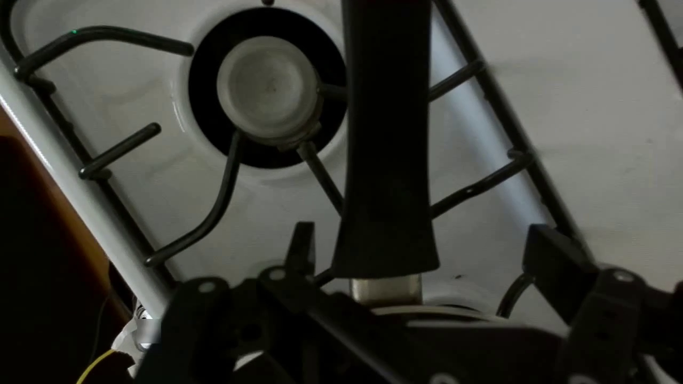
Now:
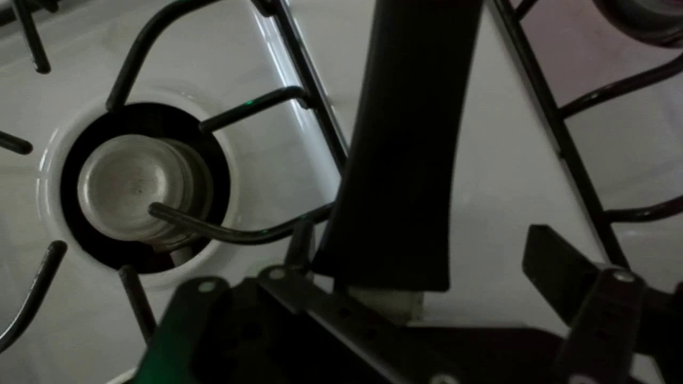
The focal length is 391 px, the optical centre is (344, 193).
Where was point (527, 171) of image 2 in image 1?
[615, 24]
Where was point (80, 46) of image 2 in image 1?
out of view
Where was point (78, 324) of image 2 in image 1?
[234, 221]
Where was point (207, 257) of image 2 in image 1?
[336, 147]
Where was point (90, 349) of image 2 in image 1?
[249, 240]
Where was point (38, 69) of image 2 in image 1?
out of view
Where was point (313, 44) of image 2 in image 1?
out of view
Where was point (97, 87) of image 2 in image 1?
out of view
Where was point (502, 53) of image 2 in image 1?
out of view
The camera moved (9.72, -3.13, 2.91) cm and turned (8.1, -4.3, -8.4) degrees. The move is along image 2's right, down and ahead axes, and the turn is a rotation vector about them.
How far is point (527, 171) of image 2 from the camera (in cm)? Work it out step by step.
Same point in image 1: (615, 24)
Lens distortion: small
Without the rotation = (615, 24) rotated by (-8.1, 4.3, 8.4) degrees = (666, 122)
Parallax in x = 666 - 527 = 139 px
Pixels from centre = 666 - 344 = 322 px
Depth = (focal length * move right - pixels from centre * move ahead) / parallax = (391 * 9.72 - 322 * 2.91) / 139 = (3800.52 - 937.02) / 139 = 2863.5 / 139 = 20.6 cm
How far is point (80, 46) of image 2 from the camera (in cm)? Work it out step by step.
Same point in image 1: out of view, so can't triangulate
Depth ~ 23.6 cm
